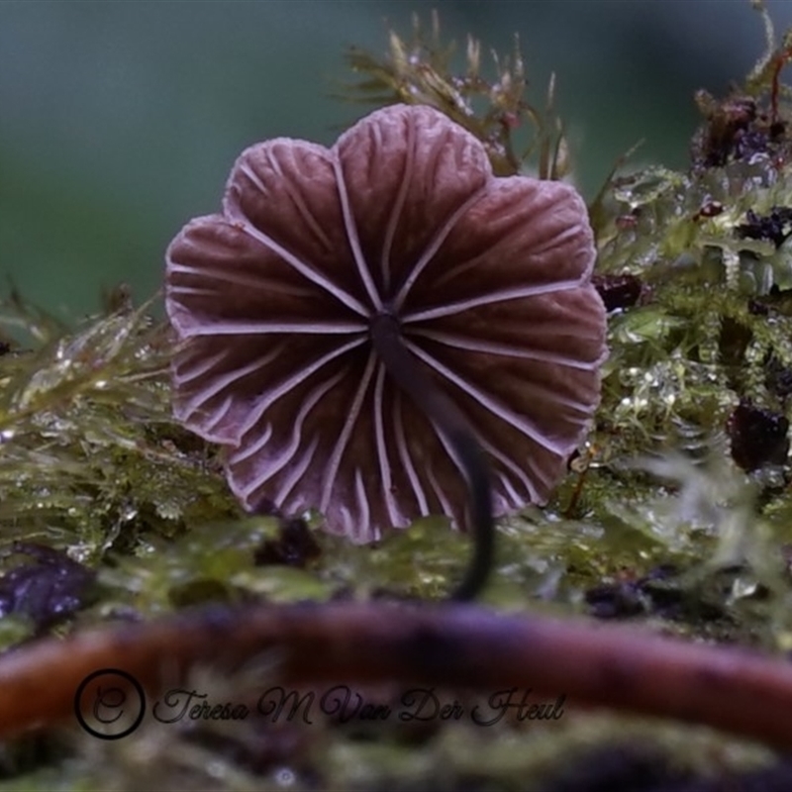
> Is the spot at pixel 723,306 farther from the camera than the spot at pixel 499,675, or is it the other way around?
The spot at pixel 723,306
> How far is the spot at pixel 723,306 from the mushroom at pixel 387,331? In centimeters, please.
1.0 cm
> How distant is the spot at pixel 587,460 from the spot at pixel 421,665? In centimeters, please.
1.8 cm
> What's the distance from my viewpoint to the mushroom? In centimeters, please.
3.9 cm
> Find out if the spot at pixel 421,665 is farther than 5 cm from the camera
No
